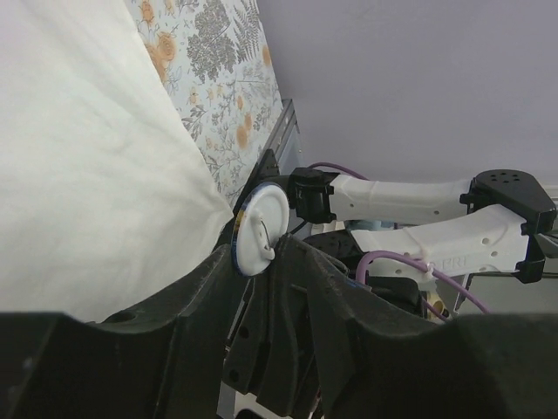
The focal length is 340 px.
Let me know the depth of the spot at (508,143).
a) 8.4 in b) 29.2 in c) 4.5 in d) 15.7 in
b
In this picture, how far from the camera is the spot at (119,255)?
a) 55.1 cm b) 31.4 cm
b
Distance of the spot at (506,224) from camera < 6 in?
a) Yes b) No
b
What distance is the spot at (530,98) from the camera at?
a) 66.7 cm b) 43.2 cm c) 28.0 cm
a
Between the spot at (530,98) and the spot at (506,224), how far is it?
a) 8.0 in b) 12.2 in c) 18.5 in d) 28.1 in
c
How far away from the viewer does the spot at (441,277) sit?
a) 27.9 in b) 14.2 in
b
